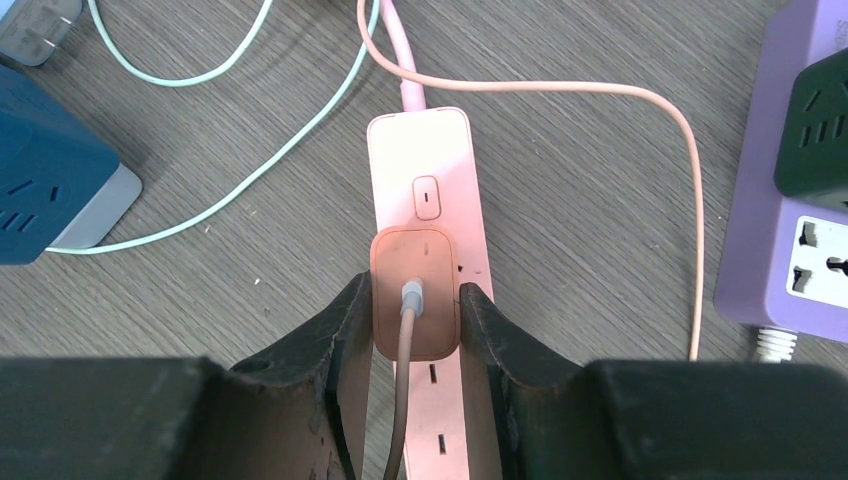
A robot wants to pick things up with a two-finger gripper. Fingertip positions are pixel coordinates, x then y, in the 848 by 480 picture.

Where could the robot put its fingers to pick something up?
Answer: [[557, 126], [588, 70]]

